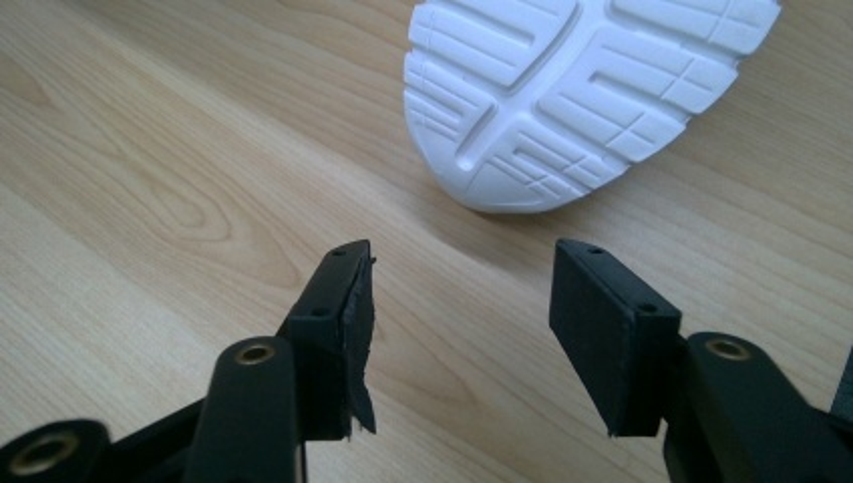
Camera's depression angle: 70°
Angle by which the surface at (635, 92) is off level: 31°
